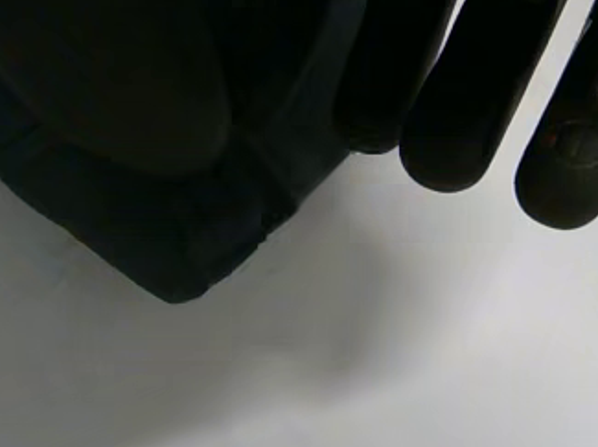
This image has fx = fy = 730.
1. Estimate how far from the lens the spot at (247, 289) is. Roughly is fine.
16 cm
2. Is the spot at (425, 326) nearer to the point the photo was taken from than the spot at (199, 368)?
no
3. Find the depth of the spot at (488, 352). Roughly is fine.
20 cm
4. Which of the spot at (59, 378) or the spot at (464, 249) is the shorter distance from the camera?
the spot at (59, 378)
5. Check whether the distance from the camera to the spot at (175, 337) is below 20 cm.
yes
